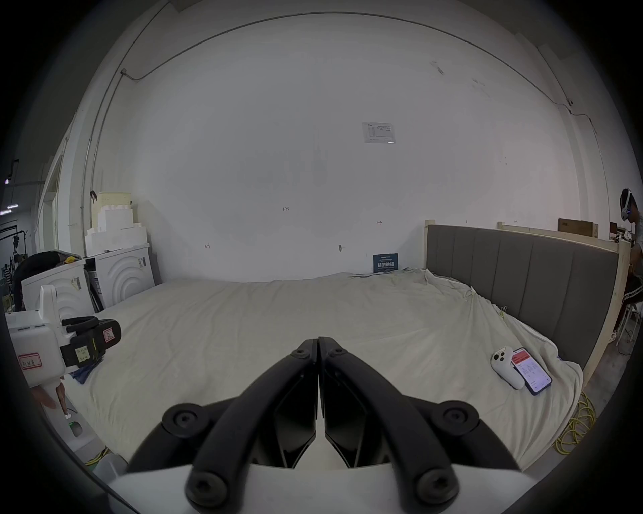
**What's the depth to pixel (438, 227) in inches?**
37.9 inches

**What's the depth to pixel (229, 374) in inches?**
15.3 inches

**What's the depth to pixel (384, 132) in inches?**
42.7 inches

